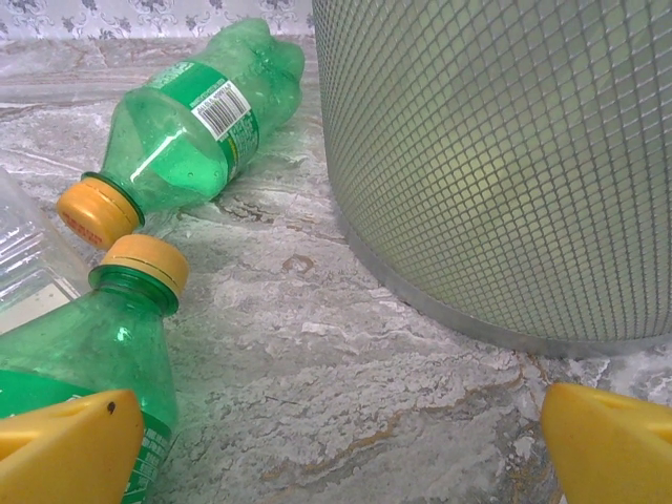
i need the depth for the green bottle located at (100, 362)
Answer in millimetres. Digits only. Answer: 106
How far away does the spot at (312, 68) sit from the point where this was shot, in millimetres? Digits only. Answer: 328
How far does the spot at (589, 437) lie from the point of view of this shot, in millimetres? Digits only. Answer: 77
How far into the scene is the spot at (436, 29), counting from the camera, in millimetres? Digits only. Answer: 96
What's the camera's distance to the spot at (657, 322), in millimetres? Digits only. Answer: 148
